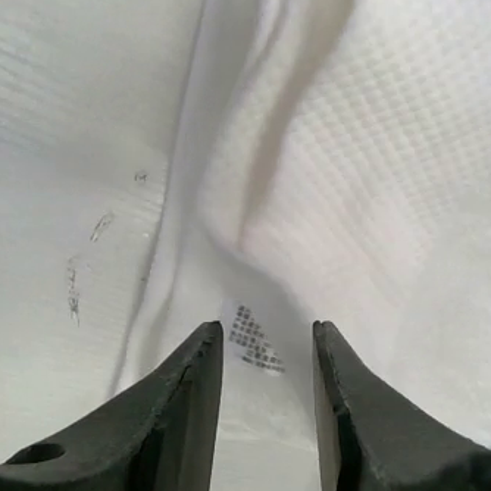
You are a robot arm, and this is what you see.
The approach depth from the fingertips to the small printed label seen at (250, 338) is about 39 mm.
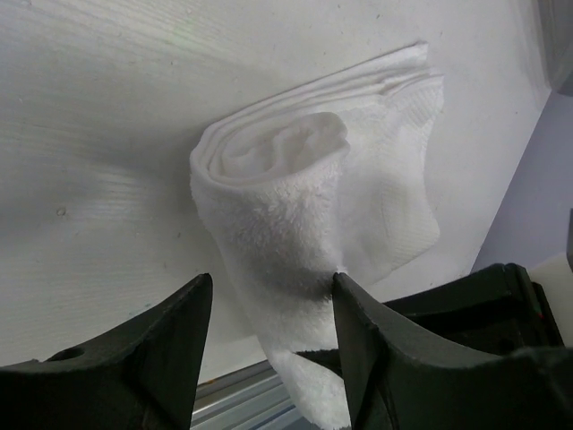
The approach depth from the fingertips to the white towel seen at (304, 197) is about 22 mm.
